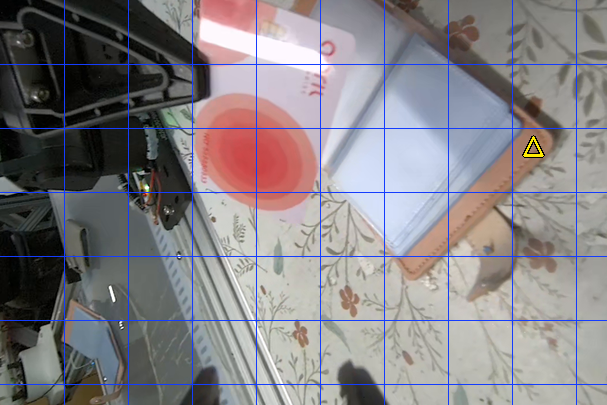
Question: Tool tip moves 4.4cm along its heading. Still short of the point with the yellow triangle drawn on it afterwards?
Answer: yes

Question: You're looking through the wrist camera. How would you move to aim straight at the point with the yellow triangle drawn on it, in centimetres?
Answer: right 10.5cm, then up 2.1cm

